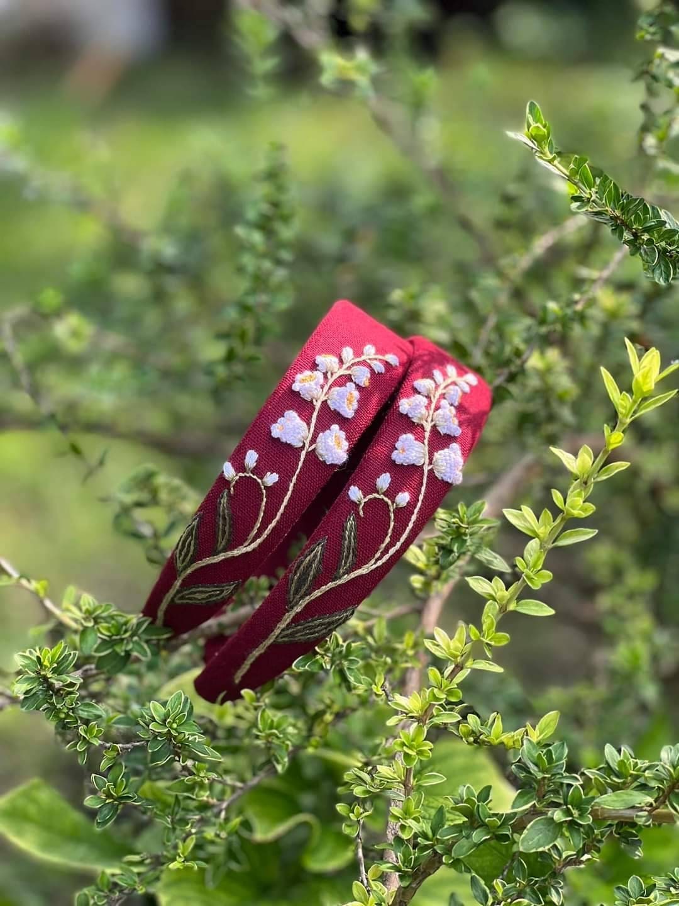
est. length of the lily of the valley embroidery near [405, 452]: 12.9 cm.
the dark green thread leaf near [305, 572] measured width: 0.8 cm.
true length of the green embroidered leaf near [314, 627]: 2.9 cm.
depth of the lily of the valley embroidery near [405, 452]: 46.9 cm.
